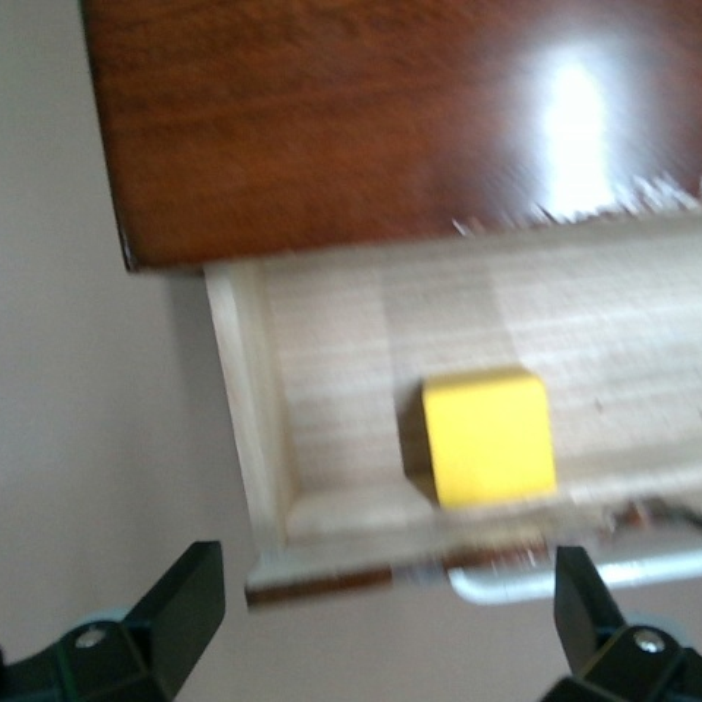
To point my fingers straight at the yellow block, up or down in my image?
A: up
B: down
-> A: up
In this picture, how far from the camera is the yellow block?
A: 12 centimetres
B: 45 centimetres
C: 24 centimetres
D: 7 centimetres
-> C: 24 centimetres
What lateral offset separates the yellow block from the gripper's fingertips?
A: 3 centimetres to the right
B: 3 centimetres to the left
-> A: 3 centimetres to the right
